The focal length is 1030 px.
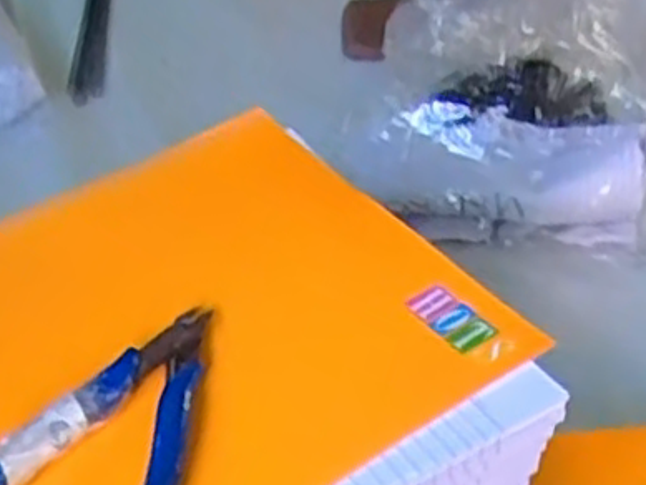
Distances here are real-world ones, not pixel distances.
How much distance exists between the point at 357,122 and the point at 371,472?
47.7cm

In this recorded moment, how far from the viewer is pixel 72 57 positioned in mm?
993

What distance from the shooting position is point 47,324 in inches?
15.47

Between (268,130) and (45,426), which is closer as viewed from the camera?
(45,426)

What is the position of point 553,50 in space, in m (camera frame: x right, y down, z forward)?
(0.176, -0.146, 0.781)

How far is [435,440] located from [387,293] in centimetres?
7.2

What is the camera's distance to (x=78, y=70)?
3.218ft

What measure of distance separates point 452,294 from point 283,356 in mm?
67

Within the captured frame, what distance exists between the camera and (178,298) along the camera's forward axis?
0.39m

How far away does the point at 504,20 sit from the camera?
78.3cm

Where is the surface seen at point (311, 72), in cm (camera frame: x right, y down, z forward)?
(-1.0, -15.4, 93.6)

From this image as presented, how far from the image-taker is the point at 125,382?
36.0 cm

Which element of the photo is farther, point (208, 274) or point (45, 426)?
point (208, 274)

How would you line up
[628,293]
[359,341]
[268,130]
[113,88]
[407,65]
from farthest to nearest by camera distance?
1. [113,88]
2. [407,65]
3. [628,293]
4. [268,130]
5. [359,341]

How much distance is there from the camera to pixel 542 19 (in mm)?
851

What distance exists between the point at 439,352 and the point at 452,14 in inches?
18.99

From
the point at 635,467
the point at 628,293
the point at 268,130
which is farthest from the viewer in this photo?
the point at 628,293

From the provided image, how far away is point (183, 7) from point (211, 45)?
9.9 centimetres

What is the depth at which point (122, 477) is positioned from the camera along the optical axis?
0.33 metres

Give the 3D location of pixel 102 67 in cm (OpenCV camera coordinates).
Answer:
(-20.8, -16.5, 98.9)

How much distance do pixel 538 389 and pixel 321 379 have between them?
0.08 metres

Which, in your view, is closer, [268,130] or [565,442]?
[268,130]

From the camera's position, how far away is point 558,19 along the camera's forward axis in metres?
0.85
